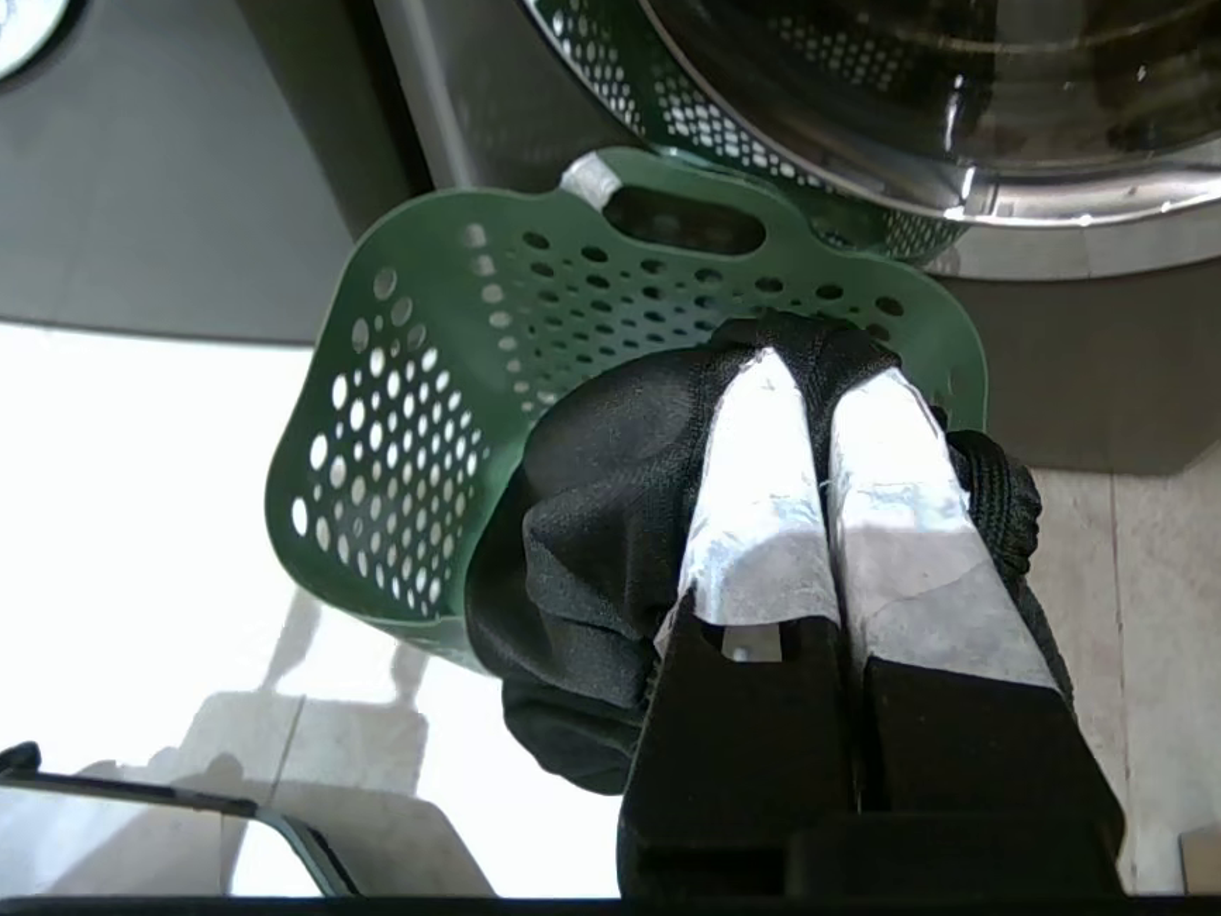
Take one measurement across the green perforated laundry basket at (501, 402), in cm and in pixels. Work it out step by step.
True span ≈ 34.6 cm
Edges: (266, 510), (833, 251)
Apparent span = √((833 − 266)² + (510 − 251)²) = 623 px
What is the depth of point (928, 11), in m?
0.43
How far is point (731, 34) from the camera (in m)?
0.44
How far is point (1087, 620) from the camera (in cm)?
78.9
